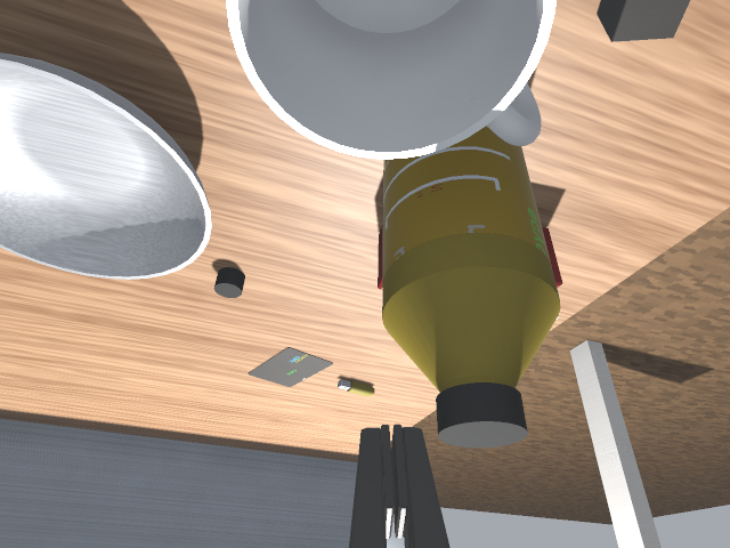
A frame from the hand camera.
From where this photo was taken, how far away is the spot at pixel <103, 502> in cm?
64.6cm.
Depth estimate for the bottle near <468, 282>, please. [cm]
16.0cm.
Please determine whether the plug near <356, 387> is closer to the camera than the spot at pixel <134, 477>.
Yes.
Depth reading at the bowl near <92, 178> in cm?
27.1cm.
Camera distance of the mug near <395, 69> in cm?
18.1cm.
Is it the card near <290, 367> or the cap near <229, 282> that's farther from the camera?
The card.
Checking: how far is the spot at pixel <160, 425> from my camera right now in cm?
66.0cm.
